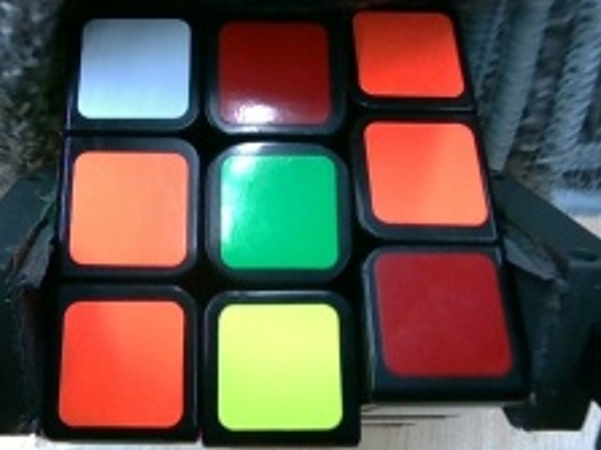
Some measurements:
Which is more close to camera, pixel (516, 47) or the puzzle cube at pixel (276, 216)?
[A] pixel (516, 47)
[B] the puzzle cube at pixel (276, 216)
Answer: [B] the puzzle cube at pixel (276, 216)
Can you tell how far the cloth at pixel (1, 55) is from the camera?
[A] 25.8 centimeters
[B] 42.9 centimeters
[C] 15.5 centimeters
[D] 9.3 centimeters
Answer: [D] 9.3 centimeters
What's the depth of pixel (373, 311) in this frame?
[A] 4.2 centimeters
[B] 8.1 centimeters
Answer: [B] 8.1 centimeters
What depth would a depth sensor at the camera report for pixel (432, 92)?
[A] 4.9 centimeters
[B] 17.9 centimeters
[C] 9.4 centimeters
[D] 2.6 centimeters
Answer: [C] 9.4 centimeters
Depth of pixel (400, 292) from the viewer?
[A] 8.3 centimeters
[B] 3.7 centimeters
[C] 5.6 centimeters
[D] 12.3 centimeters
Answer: [A] 8.3 centimeters
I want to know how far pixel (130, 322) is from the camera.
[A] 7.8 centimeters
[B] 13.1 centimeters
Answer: [A] 7.8 centimeters
